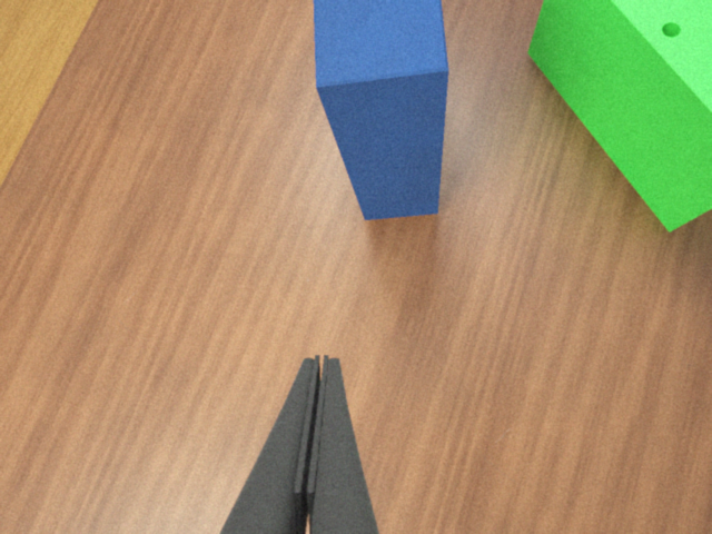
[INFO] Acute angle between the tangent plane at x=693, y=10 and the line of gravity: 90 degrees
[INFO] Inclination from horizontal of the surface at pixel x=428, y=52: 0 degrees
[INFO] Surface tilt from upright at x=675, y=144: 0 degrees
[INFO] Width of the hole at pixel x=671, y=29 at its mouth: 0.3 inches
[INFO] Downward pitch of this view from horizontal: 74 degrees
